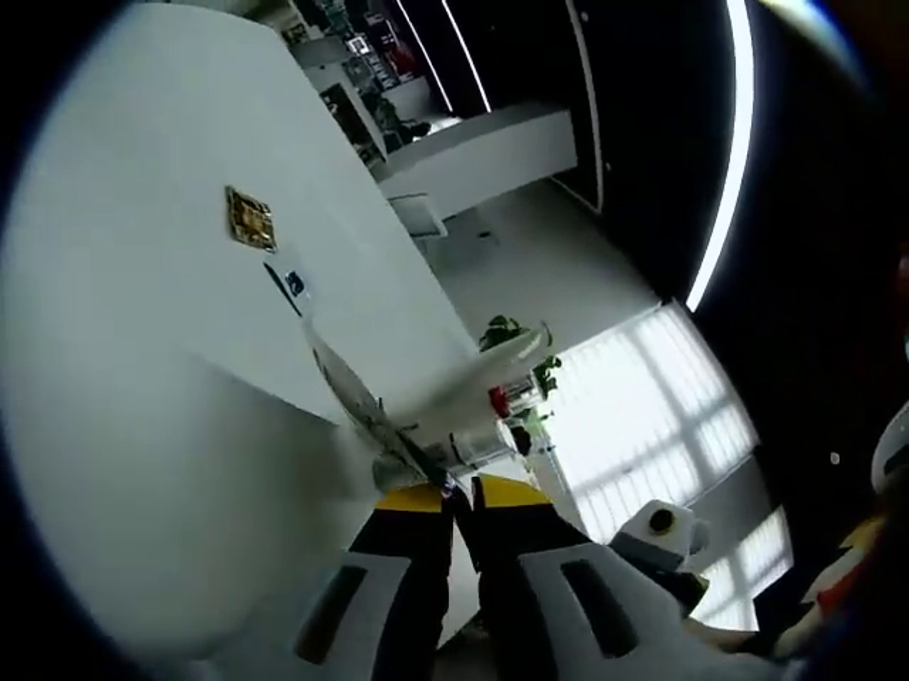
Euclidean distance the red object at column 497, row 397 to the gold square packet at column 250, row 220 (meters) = 0.290
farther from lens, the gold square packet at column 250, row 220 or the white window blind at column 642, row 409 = white window blind
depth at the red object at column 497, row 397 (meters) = 0.281
